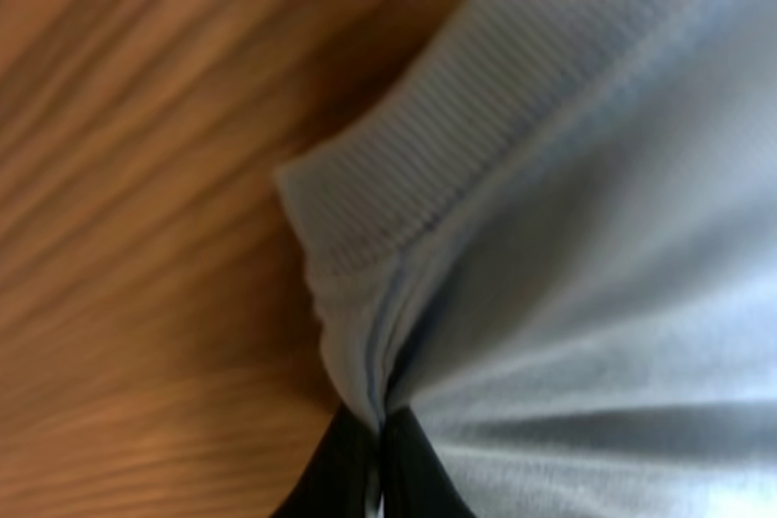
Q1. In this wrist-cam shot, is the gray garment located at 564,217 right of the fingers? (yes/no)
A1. yes

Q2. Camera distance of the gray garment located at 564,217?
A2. 7.5 centimeters

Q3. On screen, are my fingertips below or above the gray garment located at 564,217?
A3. below

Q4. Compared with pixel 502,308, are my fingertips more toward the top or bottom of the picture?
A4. bottom

